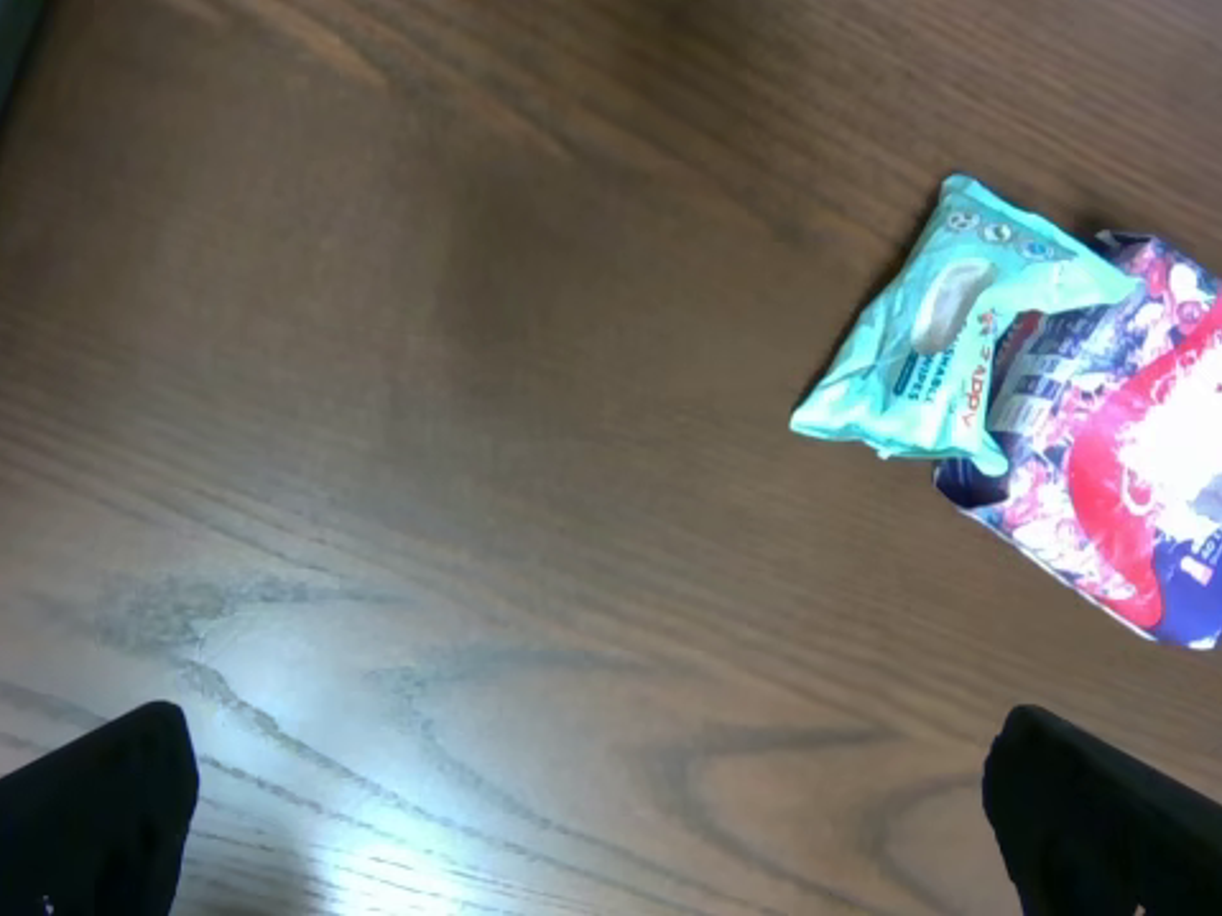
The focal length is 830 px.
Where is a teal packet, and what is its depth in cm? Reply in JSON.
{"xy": [996, 266], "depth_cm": 30.7}
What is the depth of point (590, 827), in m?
0.335
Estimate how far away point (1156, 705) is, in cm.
38.2
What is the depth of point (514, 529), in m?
0.325
